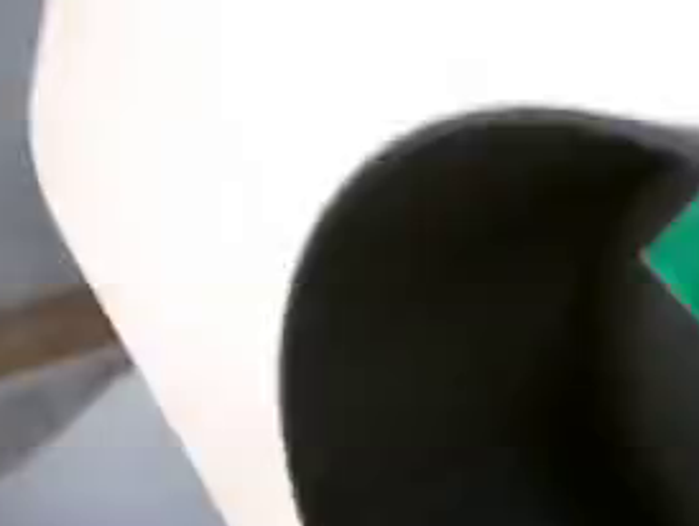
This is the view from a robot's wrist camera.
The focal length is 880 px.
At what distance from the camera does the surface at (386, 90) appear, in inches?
Around 9.7in
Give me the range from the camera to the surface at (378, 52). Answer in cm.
Around 24.4cm
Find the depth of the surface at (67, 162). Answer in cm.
Around 36.4cm
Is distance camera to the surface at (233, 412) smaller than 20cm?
No
